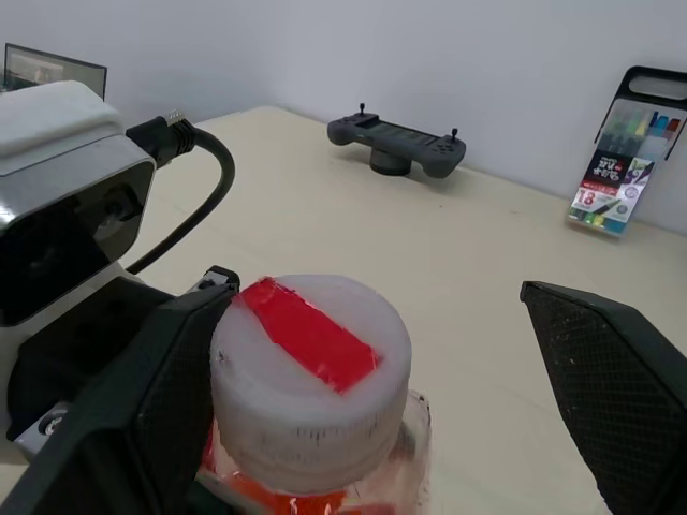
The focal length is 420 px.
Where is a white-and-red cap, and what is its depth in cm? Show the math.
Pixel: (310, 363)
Edge pixels: (310, 276), (310, 494)
Apparent size = 494 - 276 = 218 px
Actual size ~ 4.5 cm
Depth = focal length * actual size / apparent size = 420 * 4.5 / 218 = 8.7 cm
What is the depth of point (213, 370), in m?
0.077
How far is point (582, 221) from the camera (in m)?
0.525
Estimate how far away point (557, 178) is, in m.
0.608
